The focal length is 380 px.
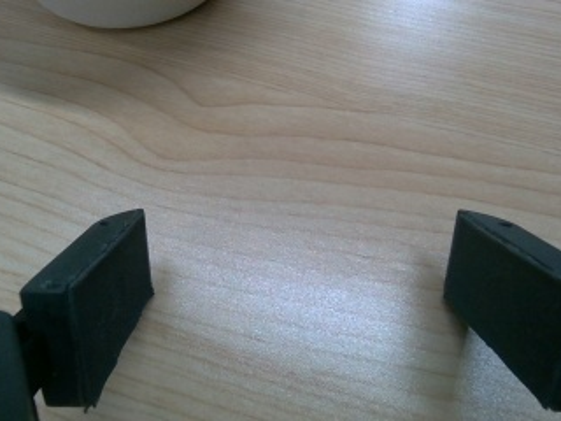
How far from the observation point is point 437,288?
0.348ft

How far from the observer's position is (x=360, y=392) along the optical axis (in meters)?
0.093

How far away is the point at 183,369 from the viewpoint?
0.308 ft

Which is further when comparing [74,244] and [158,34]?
[158,34]

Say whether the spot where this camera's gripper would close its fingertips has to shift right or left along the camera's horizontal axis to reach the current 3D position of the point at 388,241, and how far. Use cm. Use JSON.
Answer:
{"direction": "right", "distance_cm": 2.7}

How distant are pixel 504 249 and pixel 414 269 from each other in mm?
37

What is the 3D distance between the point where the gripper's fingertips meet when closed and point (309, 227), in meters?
0.005

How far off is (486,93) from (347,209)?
0.238 feet

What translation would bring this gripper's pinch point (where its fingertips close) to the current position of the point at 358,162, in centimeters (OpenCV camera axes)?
(2.1, -2.2, 1.2)

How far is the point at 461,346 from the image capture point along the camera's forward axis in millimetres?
99

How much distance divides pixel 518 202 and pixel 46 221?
0.144 m

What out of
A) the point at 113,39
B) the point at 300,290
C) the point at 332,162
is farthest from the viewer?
the point at 113,39

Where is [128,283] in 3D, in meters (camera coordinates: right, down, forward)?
(-0.031, 0.015, 0.077)

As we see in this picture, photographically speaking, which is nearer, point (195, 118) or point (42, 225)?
point (42, 225)

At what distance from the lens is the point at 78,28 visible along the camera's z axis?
152 mm

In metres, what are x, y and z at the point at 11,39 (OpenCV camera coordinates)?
(-0.109, -0.069, 0.149)

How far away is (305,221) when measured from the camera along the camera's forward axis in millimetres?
114

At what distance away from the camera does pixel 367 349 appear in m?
0.098

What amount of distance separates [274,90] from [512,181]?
85 millimetres

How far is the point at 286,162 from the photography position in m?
0.124

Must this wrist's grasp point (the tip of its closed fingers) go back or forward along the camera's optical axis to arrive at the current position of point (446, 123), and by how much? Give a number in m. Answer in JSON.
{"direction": "forward", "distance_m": 0.021}

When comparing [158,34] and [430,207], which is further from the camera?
[158,34]

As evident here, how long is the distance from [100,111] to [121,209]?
42 millimetres

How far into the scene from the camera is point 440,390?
3.70 inches

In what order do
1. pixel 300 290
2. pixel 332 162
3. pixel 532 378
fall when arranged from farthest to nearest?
pixel 332 162
pixel 300 290
pixel 532 378

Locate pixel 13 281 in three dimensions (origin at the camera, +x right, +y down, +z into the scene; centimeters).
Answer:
(-7.4, 2.0, 10.2)
